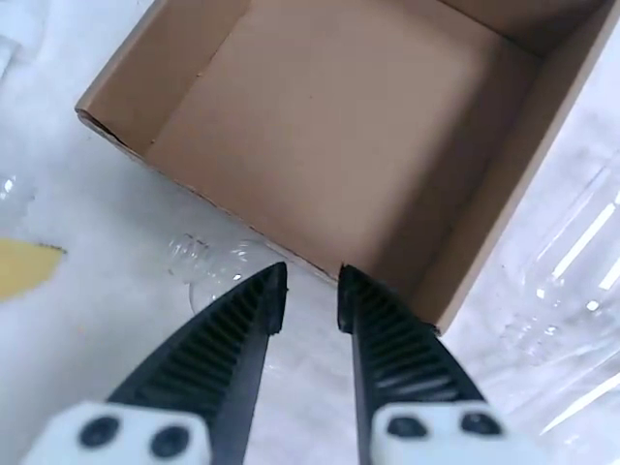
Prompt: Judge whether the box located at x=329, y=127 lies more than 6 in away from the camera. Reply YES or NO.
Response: YES

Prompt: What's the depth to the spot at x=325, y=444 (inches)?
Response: 7 in

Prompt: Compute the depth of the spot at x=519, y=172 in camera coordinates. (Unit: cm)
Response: 16 cm

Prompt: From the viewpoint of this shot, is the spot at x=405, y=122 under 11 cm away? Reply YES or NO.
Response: NO

